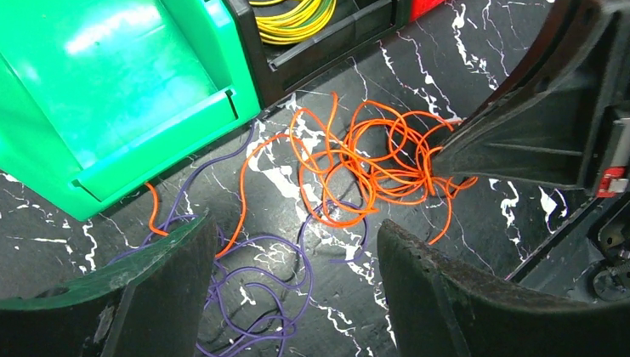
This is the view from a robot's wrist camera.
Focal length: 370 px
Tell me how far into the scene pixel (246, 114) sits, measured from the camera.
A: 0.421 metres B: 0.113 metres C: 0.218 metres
C
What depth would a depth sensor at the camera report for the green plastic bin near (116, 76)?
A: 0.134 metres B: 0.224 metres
B
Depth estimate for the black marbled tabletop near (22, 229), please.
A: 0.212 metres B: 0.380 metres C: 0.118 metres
A
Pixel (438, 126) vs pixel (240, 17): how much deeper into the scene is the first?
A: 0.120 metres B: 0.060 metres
A
